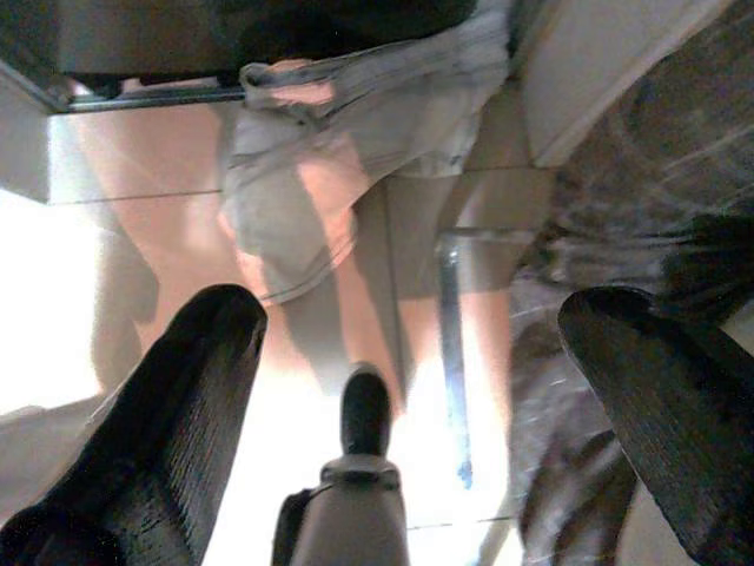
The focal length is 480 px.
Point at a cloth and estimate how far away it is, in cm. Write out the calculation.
Position in the image: (284, 189)
Edge pixels: (224, 194), (477, 126)
Span in the image = √((477 − 224)² + (194 − 126)²) = 262 px
True span ≈ 33.2 cm
Depth = focal length × true span / span in the image = 480 × 33.2 / 262 = 60.8 cm
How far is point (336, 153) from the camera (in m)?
0.54
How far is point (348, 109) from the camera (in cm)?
60.5
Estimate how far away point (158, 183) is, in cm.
64.5
